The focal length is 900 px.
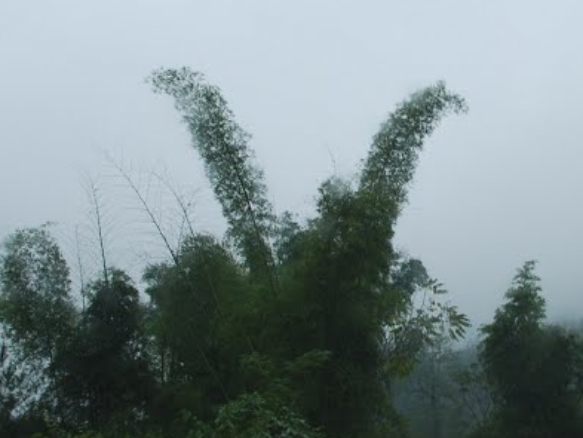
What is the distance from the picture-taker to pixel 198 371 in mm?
22229

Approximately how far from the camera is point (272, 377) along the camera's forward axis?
19.3m

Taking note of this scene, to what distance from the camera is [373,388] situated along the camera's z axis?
21.5 m

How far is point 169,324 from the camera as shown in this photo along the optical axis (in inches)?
870

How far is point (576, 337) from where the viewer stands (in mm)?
44277

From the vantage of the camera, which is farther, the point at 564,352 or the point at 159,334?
the point at 564,352

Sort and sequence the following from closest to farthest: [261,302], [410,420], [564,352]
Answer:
[261,302], [410,420], [564,352]

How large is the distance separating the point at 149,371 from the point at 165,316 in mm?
1993

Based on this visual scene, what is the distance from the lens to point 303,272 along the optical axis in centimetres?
2005

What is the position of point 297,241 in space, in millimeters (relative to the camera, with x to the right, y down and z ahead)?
(190, 564, 22098)

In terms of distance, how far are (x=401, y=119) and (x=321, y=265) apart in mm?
3930

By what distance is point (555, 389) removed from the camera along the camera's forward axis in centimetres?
4323

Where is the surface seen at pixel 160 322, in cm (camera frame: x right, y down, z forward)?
(-308, 254, 2237)

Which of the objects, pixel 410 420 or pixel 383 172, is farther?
pixel 410 420

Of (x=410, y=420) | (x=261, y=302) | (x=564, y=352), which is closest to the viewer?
(x=261, y=302)

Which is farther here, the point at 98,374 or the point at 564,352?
the point at 564,352

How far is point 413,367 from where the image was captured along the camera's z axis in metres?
22.8

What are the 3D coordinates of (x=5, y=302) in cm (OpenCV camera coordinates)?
(-683, 204, 2298)

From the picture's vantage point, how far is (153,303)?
964 inches

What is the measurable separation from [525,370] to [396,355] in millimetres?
22678

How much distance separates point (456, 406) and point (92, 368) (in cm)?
3761

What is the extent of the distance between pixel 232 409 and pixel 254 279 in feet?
14.9

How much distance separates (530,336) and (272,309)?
2514cm
